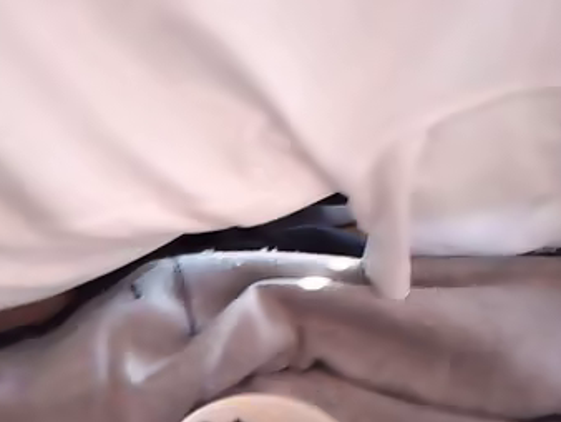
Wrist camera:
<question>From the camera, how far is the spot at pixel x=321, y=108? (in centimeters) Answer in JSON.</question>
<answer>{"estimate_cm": 36.6}</answer>
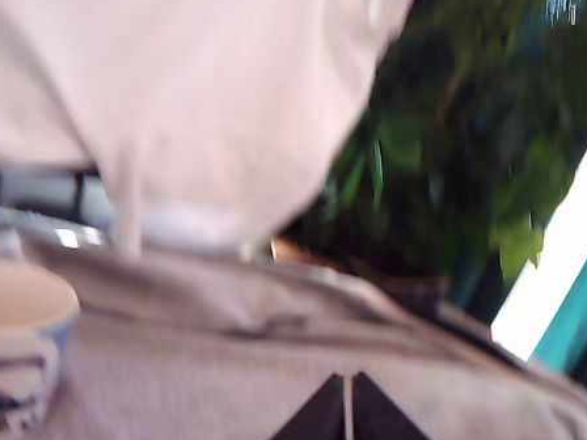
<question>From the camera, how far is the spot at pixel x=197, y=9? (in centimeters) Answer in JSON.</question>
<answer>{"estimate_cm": 45.2}</answer>
